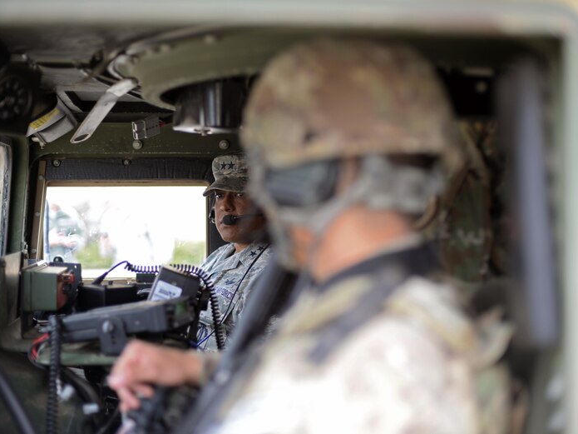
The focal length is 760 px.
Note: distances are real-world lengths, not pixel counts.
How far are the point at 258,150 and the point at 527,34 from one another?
60cm

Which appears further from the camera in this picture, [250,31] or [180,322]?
[180,322]

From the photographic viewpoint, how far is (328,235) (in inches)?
60.8

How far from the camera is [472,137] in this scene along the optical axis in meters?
2.32

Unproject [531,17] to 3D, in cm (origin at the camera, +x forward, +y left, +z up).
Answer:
(136, -43, 36)

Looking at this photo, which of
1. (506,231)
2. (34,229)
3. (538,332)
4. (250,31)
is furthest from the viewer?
(34,229)

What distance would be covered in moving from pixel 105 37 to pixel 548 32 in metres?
1.30

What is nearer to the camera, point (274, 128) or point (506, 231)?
point (274, 128)

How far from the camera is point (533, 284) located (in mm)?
1413

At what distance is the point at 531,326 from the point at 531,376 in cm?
24

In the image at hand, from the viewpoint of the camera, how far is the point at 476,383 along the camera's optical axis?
5.21 ft

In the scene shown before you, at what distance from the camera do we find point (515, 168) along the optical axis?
58.1 inches

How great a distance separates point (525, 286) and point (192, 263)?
3310mm

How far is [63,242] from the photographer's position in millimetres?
4331

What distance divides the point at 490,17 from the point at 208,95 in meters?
1.25

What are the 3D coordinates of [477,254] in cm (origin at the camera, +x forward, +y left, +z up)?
(239, -59, -12)

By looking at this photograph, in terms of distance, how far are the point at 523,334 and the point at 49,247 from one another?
3.34 m

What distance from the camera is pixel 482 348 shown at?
1574mm

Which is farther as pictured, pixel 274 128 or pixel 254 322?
pixel 254 322

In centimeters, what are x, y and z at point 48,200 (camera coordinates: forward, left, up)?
(425, 133, 9)

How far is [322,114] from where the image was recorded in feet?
5.03

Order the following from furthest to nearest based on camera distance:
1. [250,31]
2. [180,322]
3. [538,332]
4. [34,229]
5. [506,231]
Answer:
[34,229] > [180,322] > [506,231] > [250,31] > [538,332]

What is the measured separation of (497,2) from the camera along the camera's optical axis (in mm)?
1374
